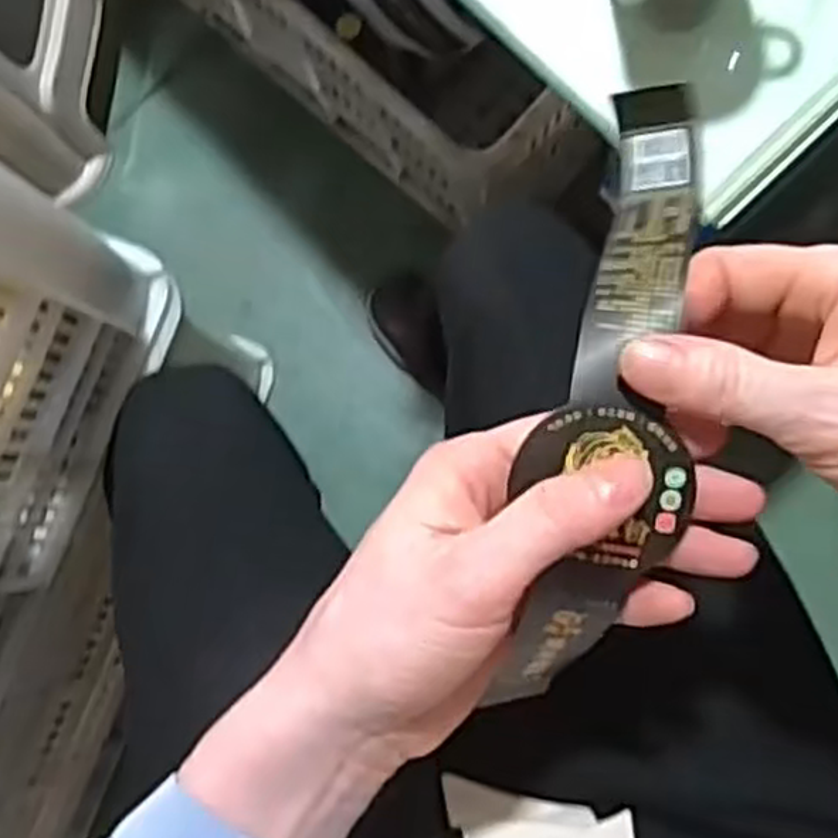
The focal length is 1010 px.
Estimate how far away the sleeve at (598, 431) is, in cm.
34.8
